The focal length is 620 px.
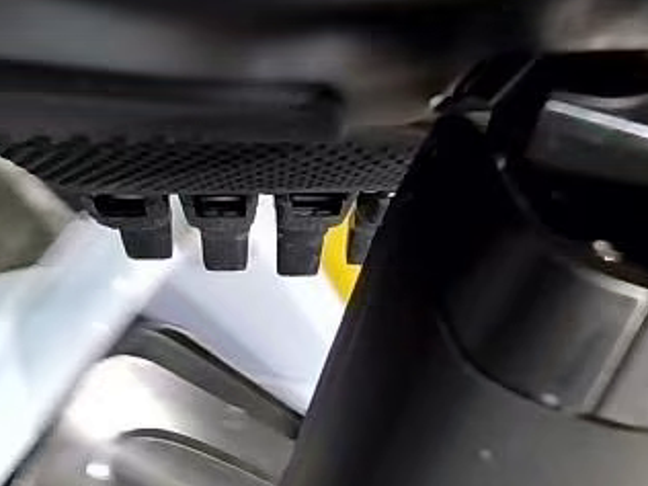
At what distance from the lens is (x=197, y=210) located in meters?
0.131

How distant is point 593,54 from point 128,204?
8.8cm

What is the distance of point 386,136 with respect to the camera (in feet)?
0.279

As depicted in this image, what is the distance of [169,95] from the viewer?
63 millimetres

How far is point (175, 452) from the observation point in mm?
295

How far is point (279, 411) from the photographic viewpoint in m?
0.339

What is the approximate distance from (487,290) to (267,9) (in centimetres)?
3.6

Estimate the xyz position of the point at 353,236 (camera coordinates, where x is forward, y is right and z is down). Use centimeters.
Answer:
(15.5, 0.7, -0.1)

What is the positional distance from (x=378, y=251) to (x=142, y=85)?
36mm

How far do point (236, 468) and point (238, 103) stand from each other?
11.52 inches

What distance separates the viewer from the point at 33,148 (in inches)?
3.10

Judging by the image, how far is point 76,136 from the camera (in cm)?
7.2

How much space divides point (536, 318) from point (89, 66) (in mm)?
51

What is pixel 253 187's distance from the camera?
10.0 cm

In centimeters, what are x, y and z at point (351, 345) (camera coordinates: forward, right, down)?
(8.2, 0.4, 1.4)

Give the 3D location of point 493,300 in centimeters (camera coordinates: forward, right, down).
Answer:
(6.8, 1.8, 0.6)

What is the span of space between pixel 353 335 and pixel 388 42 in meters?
0.038

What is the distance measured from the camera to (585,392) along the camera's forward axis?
0.222 ft
